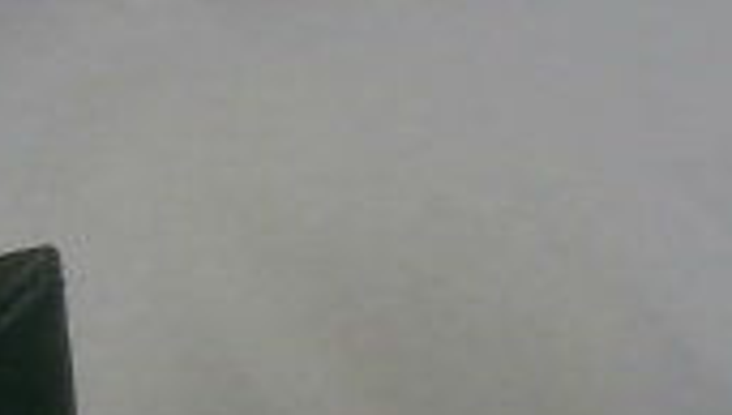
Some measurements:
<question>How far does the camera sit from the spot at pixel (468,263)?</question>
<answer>~20.5 cm</answer>
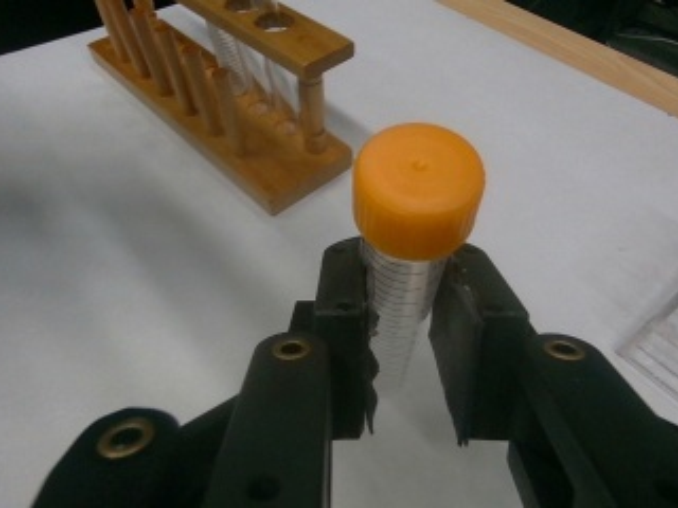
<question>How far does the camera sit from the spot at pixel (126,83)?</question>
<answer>~35.5 cm</answer>
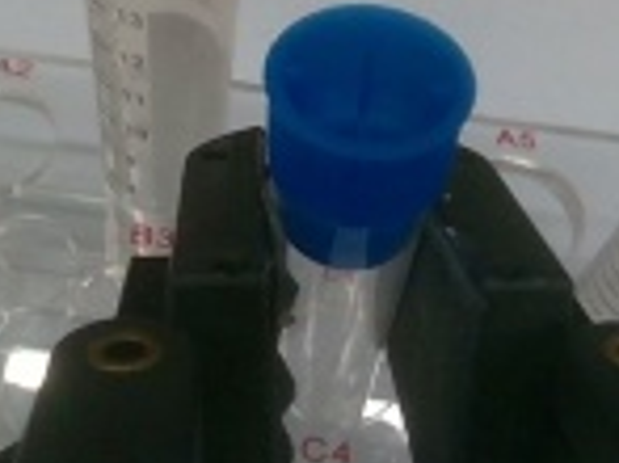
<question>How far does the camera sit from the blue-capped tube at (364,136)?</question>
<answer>~7.3 cm</answer>
